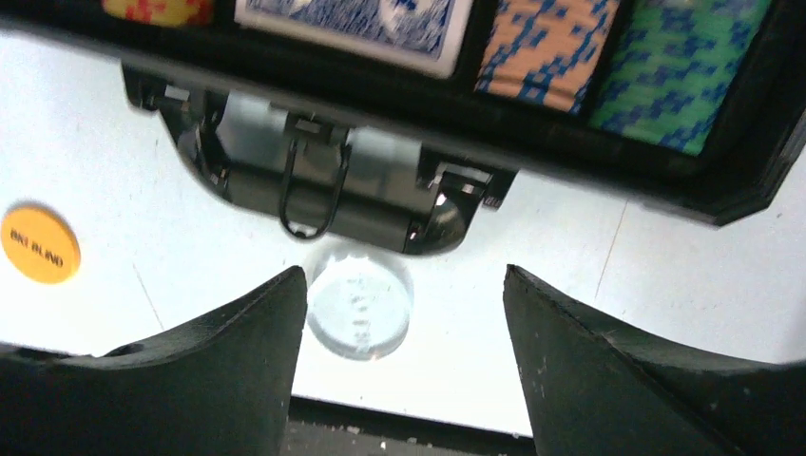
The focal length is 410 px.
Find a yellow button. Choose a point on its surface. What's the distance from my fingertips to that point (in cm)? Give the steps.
Where the fingertips would meet: pixel (404, 276), depth ~ 14.9 cm
Yellow button: pixel (40, 244), depth ~ 24.2 cm
Ahead = object depth - fingertip depth = 24.2 - 14.9 = 9.3 cm
Right of the fingertips ~ -21.8 cm
Down from the fingertips ~ -0.8 cm
Straight-line distance = sqrt(ahead**2 + right**2 + down**2) = sqrt(9.3**2 + (-21.8)**2 + (-0.8)**2) = 23.7 cm
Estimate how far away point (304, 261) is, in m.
0.222
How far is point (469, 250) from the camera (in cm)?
20.7
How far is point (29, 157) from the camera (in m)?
0.226
